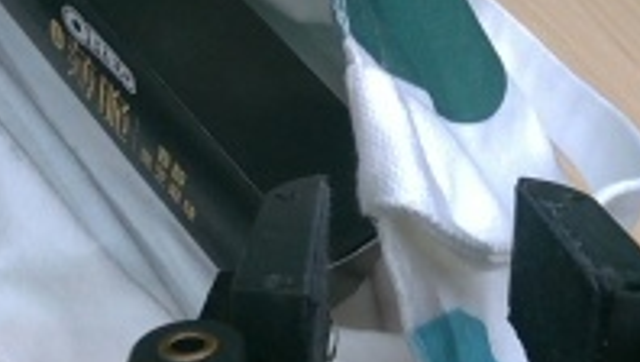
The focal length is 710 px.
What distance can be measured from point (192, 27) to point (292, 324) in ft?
0.57

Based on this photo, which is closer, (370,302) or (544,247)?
(544,247)

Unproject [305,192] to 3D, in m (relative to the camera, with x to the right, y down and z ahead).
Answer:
(-0.002, 0.002, 0.103)

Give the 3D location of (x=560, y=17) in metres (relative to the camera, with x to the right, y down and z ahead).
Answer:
(0.145, -0.098, 0.414)

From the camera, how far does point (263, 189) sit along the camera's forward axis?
0.20 metres

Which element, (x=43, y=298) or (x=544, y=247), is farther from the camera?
(x=43, y=298)

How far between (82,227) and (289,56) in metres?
0.09

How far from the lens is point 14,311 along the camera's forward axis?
0.20 metres

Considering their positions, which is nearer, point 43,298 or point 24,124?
point 43,298

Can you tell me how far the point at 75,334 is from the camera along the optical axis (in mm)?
202

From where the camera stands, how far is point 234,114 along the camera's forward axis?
0.707 feet

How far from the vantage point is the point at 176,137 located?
22.2 cm

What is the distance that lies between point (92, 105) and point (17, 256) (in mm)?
71

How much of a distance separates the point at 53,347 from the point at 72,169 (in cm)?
6.0

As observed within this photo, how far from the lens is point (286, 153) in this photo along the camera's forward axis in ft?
0.70

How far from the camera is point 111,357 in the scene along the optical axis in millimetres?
201

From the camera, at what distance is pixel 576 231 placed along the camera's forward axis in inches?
3.39

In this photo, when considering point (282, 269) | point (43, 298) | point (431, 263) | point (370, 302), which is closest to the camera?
point (282, 269)

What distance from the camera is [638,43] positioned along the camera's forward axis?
0.42 meters

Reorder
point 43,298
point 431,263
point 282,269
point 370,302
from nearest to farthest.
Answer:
point 282,269, point 431,263, point 43,298, point 370,302

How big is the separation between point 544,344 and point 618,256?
1.7 centimetres

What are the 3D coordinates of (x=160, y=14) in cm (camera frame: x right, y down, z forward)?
(-5.1, -5.4, 23.0)

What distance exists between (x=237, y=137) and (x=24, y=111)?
7.8cm
